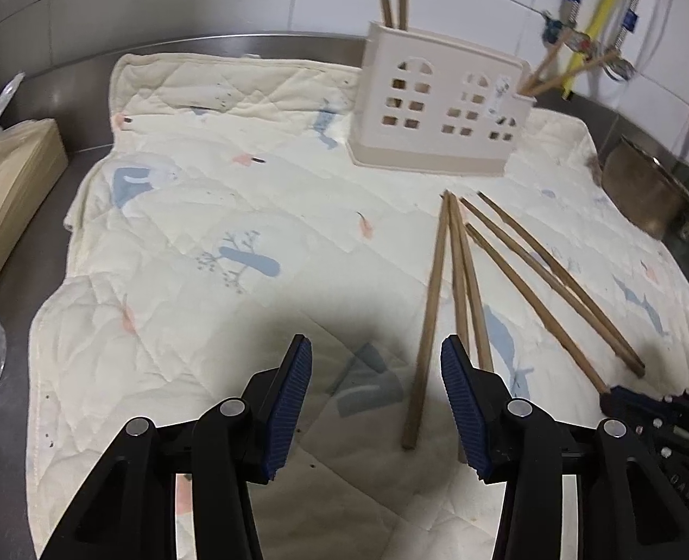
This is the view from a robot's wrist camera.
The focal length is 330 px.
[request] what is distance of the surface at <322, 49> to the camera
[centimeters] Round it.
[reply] 32 centimeters.
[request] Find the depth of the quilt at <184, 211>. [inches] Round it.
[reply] 10 inches.
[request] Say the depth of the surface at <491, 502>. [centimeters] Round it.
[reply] 13 centimeters.
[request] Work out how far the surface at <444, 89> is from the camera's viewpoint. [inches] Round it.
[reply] 10 inches.
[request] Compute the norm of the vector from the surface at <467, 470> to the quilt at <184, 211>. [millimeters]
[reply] 266 millimeters.
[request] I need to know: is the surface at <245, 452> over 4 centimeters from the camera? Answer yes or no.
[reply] Yes.
